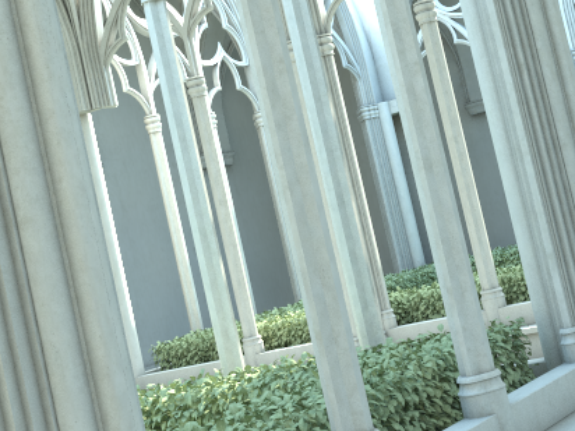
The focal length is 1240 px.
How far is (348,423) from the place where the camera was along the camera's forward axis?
18.2ft

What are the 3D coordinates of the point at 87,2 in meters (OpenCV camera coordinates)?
(-2.59, -2.78, 16.31)

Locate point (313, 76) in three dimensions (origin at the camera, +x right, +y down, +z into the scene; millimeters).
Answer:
(186, -1012, 8972)

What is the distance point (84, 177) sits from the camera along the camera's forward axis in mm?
4114

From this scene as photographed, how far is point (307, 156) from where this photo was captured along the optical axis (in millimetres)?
5591

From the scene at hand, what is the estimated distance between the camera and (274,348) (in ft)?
51.4

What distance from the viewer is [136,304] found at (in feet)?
76.1

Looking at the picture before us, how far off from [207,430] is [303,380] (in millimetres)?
1706

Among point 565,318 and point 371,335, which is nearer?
point 565,318

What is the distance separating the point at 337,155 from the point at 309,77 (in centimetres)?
60

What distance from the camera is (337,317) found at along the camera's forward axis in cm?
556

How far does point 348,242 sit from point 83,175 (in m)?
4.95

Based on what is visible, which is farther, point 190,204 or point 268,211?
point 268,211

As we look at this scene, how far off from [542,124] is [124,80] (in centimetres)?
1078

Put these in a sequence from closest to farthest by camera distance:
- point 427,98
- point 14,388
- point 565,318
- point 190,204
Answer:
point 14,388 < point 427,98 < point 565,318 < point 190,204

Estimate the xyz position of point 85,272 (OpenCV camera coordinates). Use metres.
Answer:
(-0.64, 0.18, 4.07)

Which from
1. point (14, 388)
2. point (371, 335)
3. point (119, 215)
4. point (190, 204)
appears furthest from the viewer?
point (119, 215)

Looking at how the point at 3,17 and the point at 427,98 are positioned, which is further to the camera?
the point at 427,98

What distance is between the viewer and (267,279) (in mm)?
26525

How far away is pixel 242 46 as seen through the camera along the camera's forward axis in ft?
66.3

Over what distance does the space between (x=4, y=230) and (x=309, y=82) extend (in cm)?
511

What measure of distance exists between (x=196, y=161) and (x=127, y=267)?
13.8 m

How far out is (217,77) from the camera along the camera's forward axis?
1951 centimetres
